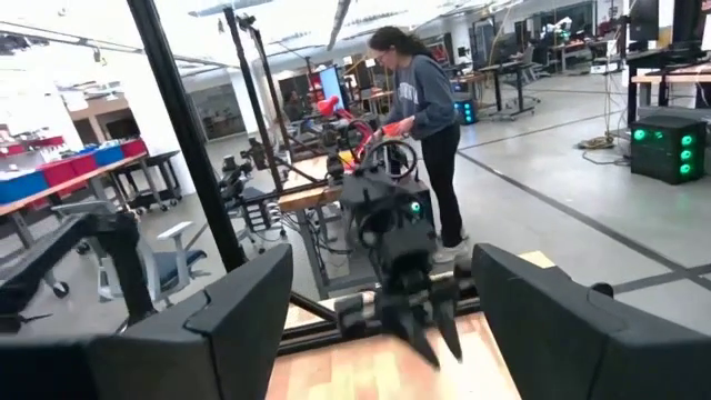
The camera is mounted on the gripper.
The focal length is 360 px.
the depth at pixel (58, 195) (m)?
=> 3.571
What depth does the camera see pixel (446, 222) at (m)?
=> 2.622
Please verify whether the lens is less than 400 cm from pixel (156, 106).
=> No
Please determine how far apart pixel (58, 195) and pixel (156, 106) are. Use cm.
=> 209.2
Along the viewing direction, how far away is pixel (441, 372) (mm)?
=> 701
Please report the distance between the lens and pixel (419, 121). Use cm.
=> 223.4
